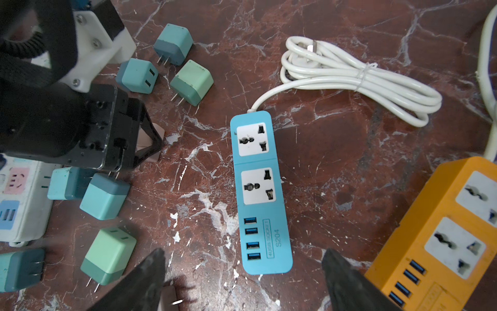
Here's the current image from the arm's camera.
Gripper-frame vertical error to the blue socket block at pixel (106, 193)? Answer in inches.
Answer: Down: 1.9 inches.
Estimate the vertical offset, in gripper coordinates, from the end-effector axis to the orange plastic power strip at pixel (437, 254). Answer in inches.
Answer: Down: 1.9 inches.
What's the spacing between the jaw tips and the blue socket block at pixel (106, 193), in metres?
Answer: Approx. 0.211 metres.
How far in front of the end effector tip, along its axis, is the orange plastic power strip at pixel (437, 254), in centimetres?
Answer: Approx. 3.8 centimetres.
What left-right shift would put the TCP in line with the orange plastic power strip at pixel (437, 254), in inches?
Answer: Right: 6.6 inches.
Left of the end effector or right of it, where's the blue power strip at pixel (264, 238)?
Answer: Right.
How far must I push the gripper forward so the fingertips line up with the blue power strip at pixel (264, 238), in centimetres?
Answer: Approx. 6.0 centimetres.
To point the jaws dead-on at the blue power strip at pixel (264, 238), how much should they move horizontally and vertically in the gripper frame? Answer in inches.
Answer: Right: 0.8 inches and down: 2.3 inches.
